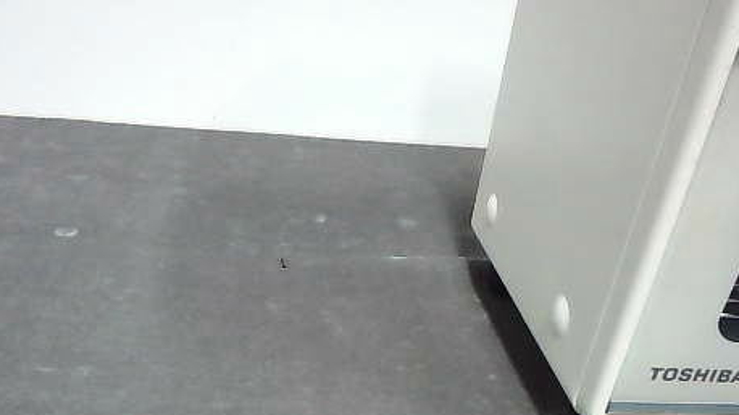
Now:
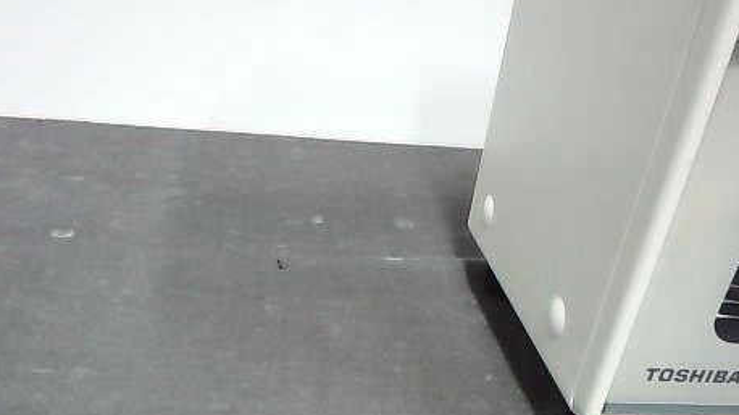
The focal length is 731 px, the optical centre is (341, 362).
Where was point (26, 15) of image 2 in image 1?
[29, 14]
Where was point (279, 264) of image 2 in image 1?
[282, 262]
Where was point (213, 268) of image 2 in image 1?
[216, 267]
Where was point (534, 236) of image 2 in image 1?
[538, 235]
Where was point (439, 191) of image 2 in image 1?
[442, 190]
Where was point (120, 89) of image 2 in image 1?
[123, 88]
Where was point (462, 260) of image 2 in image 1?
[465, 259]
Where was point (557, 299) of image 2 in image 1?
[561, 298]
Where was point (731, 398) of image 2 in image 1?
[735, 397]
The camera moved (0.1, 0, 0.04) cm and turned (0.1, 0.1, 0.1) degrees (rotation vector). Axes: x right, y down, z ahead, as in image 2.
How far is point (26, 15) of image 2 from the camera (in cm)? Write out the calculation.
Match in image 1: (29, 14)
Lens distortion: small
With the camera's turn undone = (29, 14) rotated by (-0.1, -0.1, -0.1) degrees = (27, 16)
Disparity in x = 27 − 26 = 1 px, too small to triangulate
Depth ≈ 63.1 cm
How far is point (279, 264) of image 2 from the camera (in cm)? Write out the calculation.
Match in image 1: (282, 262)
Lens distortion: small
With the camera's turn undone = (282, 262) rotated by (-0.1, -0.1, -0.1) degrees = (281, 263)
Disparity in x = 281 − 279 = 2 px, too small to triangulate
Depth ≈ 47.9 cm
